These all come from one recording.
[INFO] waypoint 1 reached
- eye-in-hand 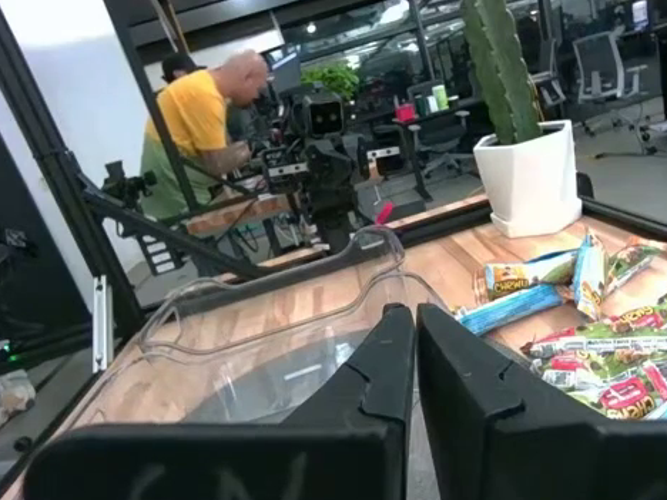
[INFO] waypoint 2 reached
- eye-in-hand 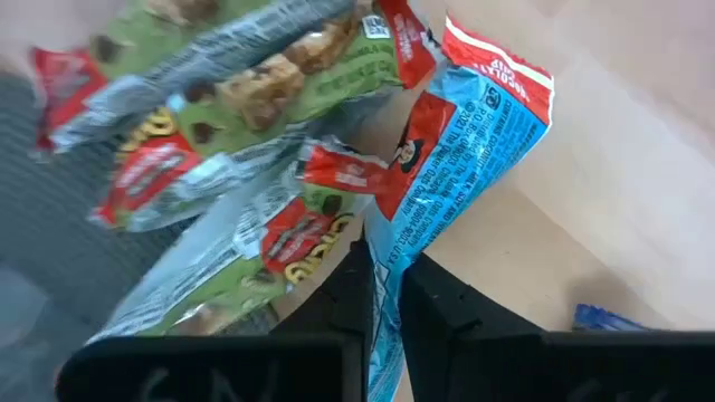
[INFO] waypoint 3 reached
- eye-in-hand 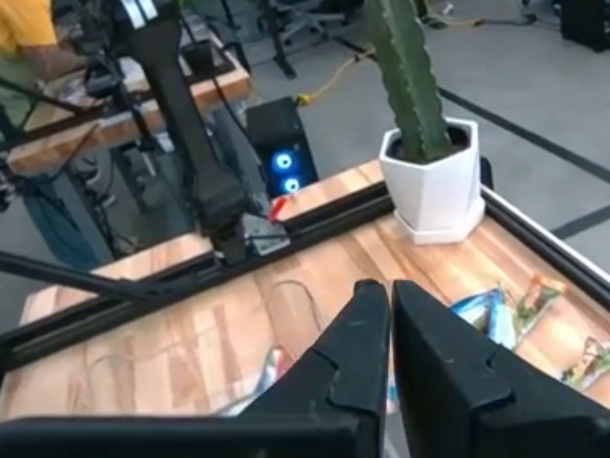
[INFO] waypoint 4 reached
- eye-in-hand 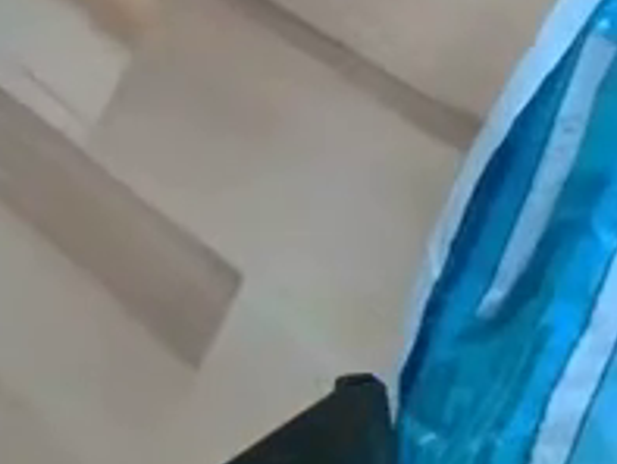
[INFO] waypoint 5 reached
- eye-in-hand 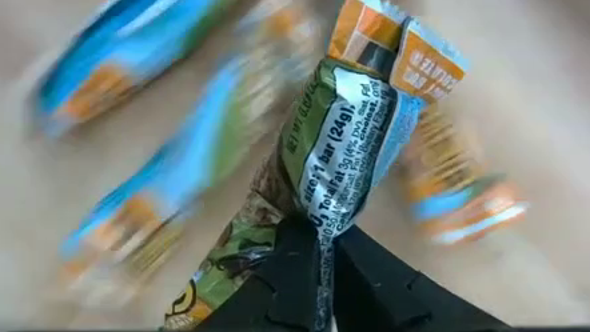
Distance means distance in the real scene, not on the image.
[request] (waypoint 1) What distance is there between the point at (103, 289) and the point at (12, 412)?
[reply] 2.5 m
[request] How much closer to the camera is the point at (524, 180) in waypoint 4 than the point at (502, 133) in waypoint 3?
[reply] 2.5 m
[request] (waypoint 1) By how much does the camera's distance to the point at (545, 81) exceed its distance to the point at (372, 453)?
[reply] 4.7 m
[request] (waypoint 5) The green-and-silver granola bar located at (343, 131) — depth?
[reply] 0.1 m
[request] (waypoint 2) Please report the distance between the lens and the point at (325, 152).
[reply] 0.1 m
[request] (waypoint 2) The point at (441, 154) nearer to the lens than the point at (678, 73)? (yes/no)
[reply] yes
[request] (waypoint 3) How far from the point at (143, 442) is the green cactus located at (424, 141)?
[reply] 0.7 m
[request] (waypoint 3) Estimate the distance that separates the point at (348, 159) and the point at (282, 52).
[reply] 2.1 m
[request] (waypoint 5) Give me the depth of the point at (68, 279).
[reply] 0.2 m
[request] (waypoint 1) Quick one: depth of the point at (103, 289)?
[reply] 0.7 m
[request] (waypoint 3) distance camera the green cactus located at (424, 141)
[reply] 0.7 m
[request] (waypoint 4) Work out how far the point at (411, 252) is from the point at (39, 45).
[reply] 0.1 m
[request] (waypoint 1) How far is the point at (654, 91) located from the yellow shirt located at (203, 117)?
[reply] 4.4 m
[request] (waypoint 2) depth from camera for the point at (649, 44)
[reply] 0.1 m
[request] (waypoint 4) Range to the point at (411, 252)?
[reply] 0.2 m
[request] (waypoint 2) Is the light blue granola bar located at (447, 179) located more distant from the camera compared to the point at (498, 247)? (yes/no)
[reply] no
